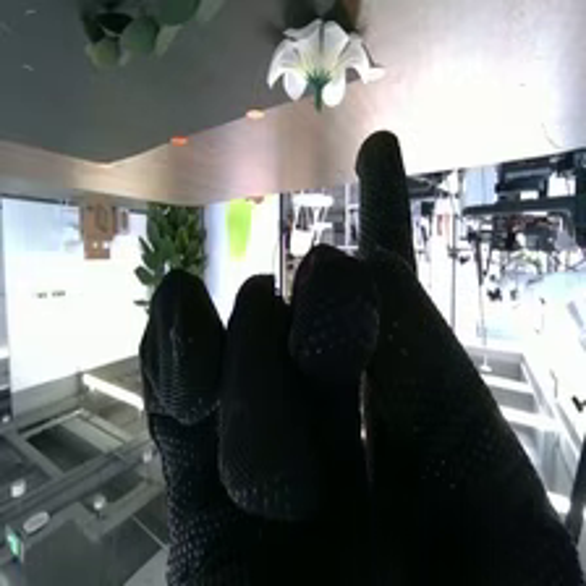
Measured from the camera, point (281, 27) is 15 centimeters away.
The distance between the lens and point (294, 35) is 15 centimeters.
